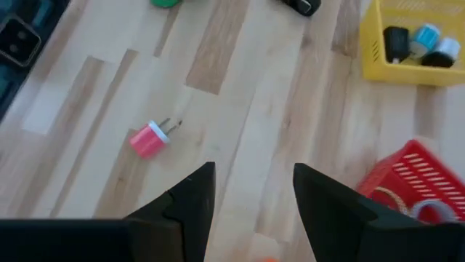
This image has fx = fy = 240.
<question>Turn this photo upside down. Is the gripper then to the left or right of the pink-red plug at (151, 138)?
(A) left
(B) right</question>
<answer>A</answer>
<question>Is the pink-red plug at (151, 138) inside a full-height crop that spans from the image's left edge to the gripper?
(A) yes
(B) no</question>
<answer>A</answer>
